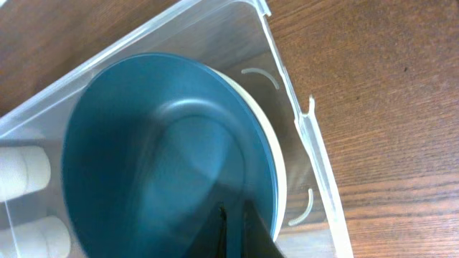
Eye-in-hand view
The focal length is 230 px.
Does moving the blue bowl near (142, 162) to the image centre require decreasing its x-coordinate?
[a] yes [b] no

[b] no

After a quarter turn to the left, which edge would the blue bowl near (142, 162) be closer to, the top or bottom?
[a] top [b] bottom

[b] bottom

